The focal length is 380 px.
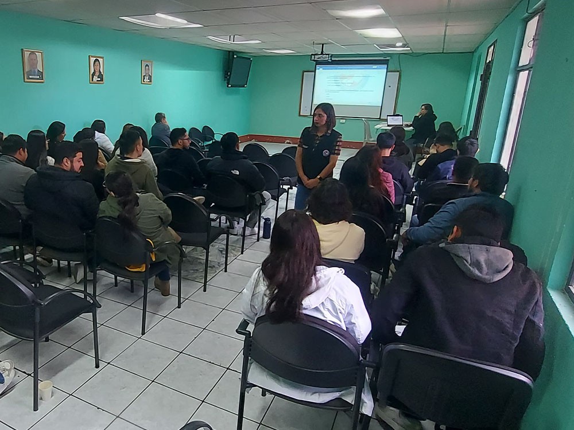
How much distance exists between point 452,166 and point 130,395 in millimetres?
3344

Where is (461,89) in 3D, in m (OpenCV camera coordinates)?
(4.34, -3.11, 9.38)

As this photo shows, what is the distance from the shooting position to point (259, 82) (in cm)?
1112

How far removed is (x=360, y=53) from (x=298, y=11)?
5246mm

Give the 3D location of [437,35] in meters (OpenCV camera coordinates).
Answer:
(2.36, -2.82, 5.93)

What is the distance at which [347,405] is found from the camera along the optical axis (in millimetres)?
1496

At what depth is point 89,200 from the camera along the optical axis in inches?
97.1

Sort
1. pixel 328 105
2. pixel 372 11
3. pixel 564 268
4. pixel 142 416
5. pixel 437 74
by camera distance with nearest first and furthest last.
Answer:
pixel 564 268 < pixel 142 416 < pixel 328 105 < pixel 372 11 < pixel 437 74

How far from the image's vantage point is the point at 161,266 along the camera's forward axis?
2523 millimetres

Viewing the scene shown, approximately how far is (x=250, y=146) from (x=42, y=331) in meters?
4.44

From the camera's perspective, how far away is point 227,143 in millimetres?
3596

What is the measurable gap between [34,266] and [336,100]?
346 inches

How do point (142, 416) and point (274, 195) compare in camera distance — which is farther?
point (274, 195)

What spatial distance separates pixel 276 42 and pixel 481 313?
7.11m

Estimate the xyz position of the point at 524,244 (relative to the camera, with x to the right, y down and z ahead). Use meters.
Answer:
(1.32, 0.16, 2.10)

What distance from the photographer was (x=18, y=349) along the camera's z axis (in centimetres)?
225

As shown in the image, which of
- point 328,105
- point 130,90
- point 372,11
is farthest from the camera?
point 130,90

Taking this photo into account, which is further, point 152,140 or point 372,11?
point 152,140

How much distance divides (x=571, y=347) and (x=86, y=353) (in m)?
2.39

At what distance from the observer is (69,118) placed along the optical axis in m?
5.95

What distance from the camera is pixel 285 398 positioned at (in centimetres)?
151

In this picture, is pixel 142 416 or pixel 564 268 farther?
pixel 142 416

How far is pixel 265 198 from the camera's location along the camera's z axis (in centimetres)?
410
